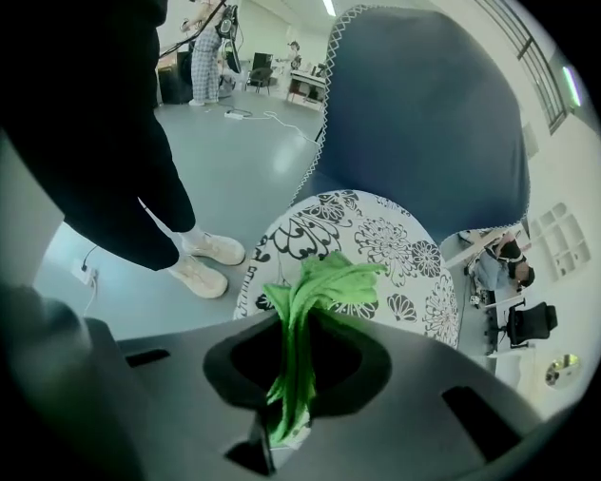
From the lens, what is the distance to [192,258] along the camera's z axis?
1.323ft

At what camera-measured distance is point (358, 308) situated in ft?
0.478

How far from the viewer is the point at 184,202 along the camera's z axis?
318mm

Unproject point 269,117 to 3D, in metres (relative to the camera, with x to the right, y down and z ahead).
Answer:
(-0.308, -1.221, 1.139)

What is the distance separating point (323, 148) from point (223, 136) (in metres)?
1.091

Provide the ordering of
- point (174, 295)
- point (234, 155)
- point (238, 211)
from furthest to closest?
1. point (234, 155)
2. point (238, 211)
3. point (174, 295)

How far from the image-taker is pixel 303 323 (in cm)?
9.7

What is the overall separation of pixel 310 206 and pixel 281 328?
0.436 ft

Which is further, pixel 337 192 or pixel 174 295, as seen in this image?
pixel 174 295

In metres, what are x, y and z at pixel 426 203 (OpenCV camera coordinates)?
(0.235, -0.068, 0.211)

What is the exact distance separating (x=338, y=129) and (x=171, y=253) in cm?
48.4

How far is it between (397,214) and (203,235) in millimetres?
556

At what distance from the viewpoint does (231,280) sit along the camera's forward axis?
1.609ft

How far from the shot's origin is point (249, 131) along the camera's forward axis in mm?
949

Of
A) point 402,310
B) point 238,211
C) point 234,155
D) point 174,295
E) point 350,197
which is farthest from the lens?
point 234,155

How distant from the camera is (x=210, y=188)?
0.645m

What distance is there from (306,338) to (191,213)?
0.446 m

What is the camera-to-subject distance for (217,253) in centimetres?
48.2

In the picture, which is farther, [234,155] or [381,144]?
[234,155]

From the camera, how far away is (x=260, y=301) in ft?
0.360

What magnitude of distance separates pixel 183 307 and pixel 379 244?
0.628 meters

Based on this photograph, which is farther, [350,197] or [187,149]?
[187,149]

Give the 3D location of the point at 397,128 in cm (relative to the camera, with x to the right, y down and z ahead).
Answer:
(13.3, -15.3, 14.2)
